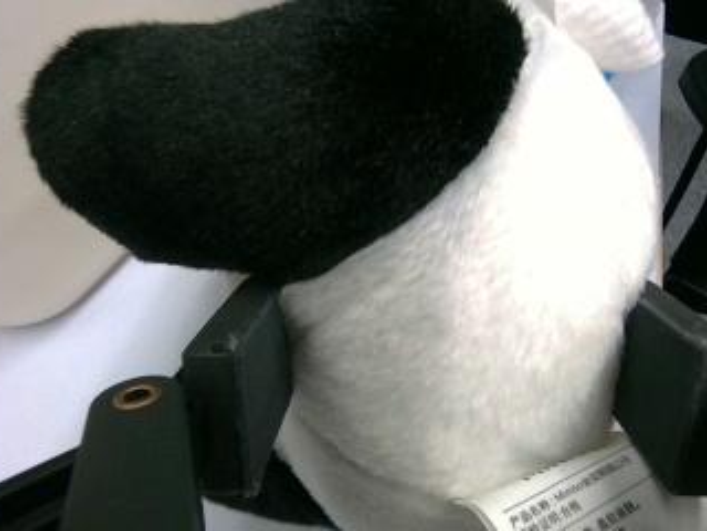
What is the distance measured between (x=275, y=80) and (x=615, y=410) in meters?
0.08

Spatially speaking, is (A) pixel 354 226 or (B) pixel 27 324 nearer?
(A) pixel 354 226

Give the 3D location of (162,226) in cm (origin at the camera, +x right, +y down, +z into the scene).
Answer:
(-2.7, -0.6, 7.2)

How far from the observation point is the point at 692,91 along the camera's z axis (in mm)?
323

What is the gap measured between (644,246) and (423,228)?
41mm

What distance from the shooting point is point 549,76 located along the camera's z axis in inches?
3.04

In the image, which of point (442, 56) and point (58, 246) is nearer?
point (442, 56)

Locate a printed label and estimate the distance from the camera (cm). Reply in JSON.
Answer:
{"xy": [584, 498], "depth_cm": 7.7}

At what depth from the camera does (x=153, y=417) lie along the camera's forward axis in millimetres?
64

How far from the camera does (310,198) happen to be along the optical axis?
71 millimetres

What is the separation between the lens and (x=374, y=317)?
0.262ft

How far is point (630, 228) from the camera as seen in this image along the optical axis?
0.258ft

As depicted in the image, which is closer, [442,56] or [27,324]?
[442,56]

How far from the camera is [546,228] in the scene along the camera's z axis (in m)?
0.08

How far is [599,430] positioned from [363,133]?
6.7 cm

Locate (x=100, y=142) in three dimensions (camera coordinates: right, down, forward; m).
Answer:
(-0.034, -0.017, 0.068)

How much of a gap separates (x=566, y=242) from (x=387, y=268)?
30 mm

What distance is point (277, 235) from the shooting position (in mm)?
72
